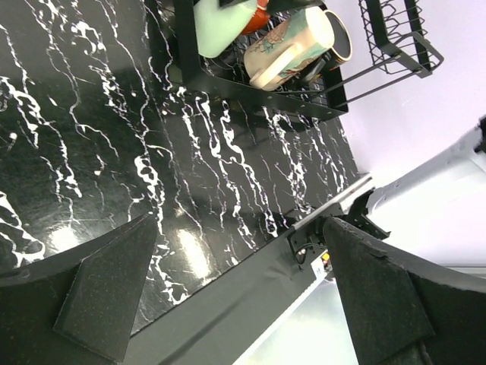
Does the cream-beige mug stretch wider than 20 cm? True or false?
False
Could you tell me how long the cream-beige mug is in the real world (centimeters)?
About 15.7 cm
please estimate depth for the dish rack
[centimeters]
About 43.5 cm
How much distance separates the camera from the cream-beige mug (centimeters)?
About 45.7 cm
